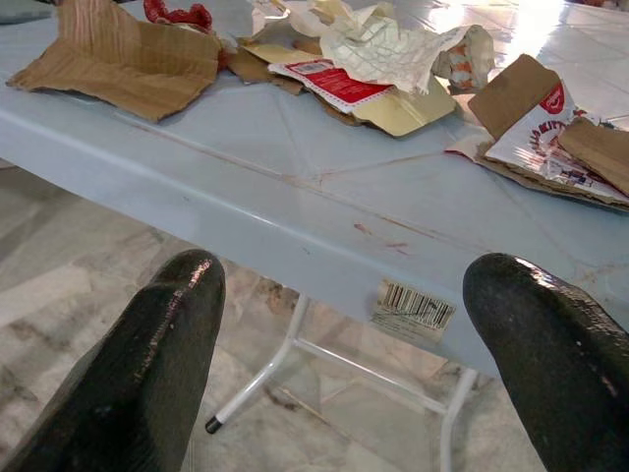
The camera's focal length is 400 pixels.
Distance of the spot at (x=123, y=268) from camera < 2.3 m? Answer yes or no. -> Yes
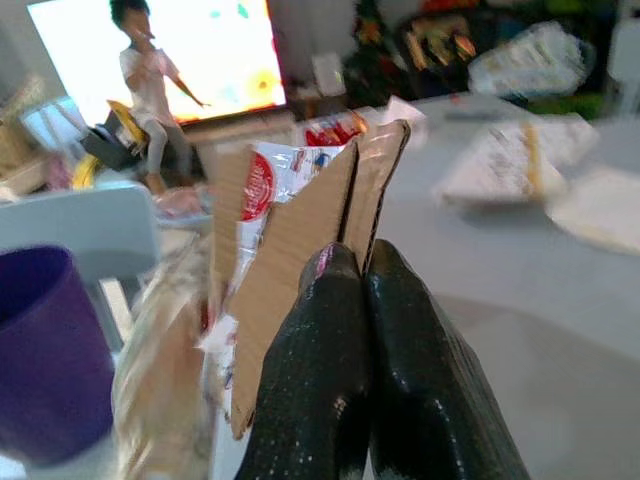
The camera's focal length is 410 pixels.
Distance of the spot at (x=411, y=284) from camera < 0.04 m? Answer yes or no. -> No
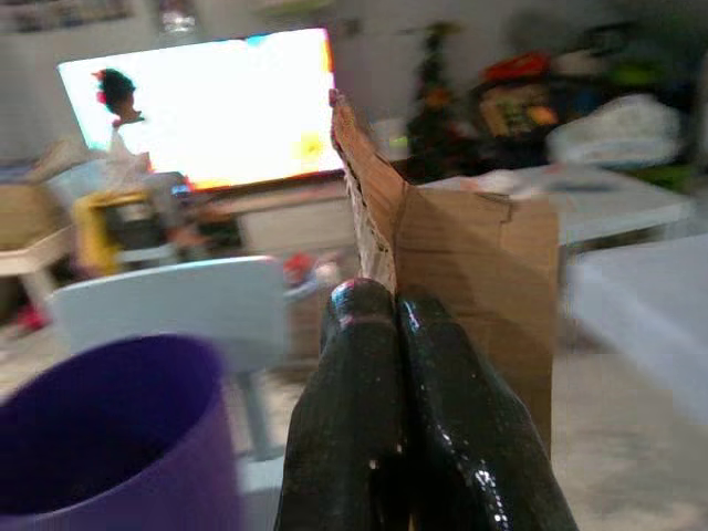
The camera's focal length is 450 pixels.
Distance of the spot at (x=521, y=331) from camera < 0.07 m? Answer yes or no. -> No
